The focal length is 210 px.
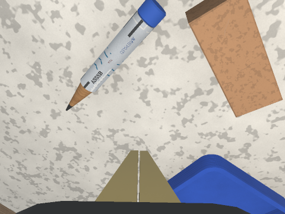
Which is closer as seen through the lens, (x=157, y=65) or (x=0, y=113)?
(x=157, y=65)

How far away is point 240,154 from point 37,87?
0.659 feet

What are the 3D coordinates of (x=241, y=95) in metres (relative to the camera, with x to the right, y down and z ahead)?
(0.062, -0.007, 0.129)

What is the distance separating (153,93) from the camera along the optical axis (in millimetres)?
174

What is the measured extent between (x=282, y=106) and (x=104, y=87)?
0.148 metres

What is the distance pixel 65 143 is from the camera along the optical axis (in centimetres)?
22.2

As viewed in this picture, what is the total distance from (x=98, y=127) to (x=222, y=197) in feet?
0.536

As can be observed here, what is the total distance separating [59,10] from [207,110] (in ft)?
0.453

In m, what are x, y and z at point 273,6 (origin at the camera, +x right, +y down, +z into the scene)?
(0.082, -0.063, 0.129)

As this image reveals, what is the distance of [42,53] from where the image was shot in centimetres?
16.5

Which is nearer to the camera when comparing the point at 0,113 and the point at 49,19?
the point at 49,19

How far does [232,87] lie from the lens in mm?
127

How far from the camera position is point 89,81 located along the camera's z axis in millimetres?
157

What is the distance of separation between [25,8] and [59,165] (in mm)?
170

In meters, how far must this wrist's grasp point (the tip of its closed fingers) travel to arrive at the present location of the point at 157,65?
0.070

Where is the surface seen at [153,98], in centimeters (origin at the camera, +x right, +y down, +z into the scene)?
(0.9, -0.7, 17.7)

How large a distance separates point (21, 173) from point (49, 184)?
0.037 m

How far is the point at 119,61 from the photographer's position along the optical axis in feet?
0.481

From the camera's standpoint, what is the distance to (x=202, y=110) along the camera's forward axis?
178 mm

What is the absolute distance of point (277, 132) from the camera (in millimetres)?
183

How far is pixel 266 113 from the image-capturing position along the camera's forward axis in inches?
6.80

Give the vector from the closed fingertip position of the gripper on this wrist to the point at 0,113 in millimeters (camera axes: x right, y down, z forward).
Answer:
(-139, -24, 77)
